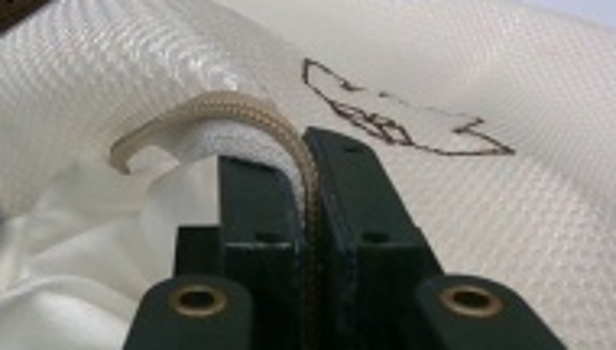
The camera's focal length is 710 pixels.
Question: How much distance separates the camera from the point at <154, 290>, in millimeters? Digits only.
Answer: 71

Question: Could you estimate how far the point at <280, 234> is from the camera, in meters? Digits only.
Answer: 0.082

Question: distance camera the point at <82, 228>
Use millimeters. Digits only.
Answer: 131

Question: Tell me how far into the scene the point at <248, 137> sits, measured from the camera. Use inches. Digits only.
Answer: 4.3

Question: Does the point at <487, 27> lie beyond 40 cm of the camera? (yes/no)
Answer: No.

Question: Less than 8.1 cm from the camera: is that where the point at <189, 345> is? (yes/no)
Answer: Yes.

